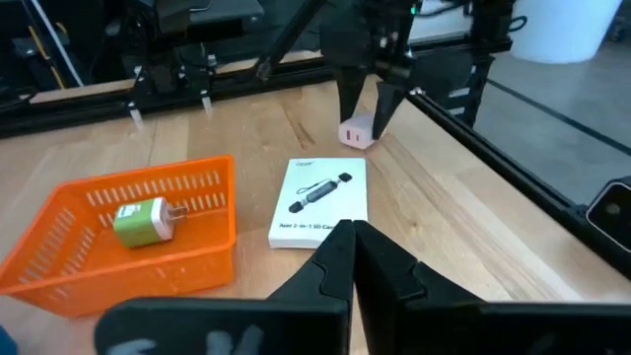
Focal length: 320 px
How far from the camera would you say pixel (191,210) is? It's 12.3 inches away.
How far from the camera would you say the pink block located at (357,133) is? It's 15.0 inches away.
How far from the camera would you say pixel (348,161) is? It's 13.8 inches away.
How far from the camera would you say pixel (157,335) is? It's 1.4 inches away.
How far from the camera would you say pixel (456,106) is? It's 26.3 inches away.
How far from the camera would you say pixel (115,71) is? It's 29.7 inches away.
